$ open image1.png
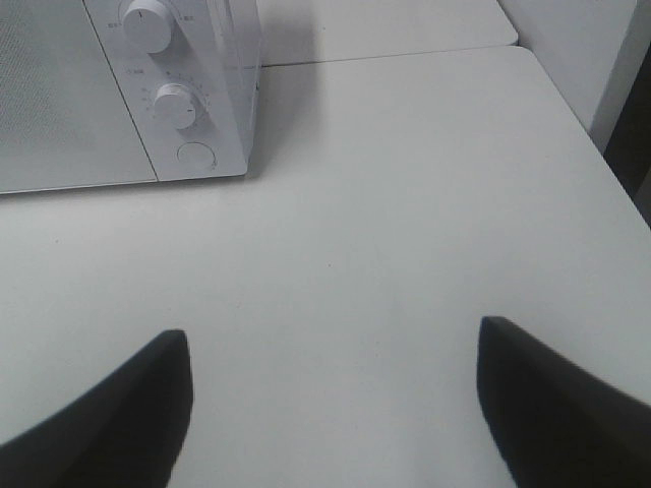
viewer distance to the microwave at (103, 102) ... 449 millimeters
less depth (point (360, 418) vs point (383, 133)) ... Point (360, 418)
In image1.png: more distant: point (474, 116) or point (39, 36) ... Point (474, 116)
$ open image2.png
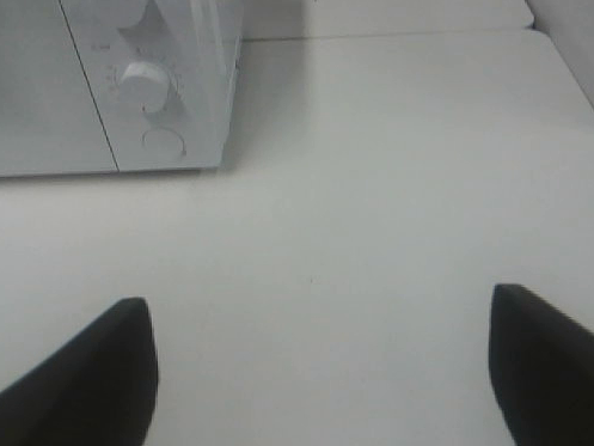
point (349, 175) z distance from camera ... 528 millimeters
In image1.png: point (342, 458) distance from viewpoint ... 338 millimeters
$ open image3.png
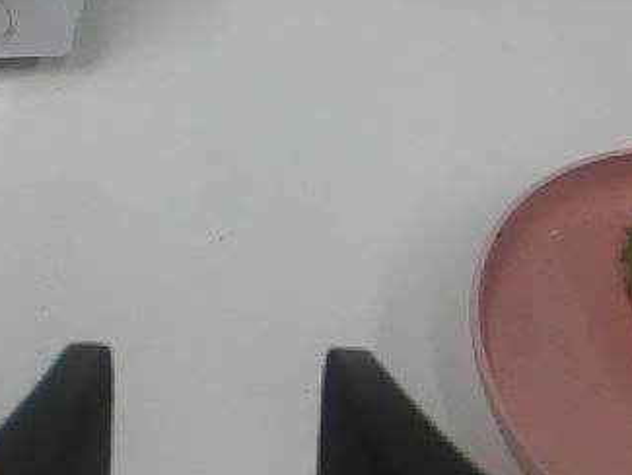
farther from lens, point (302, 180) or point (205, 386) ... Point (302, 180)
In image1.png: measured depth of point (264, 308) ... 422 millimeters
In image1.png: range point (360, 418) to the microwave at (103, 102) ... 340 millimeters
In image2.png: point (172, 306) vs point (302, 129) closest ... Point (172, 306)
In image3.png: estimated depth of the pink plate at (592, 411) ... 364 millimeters
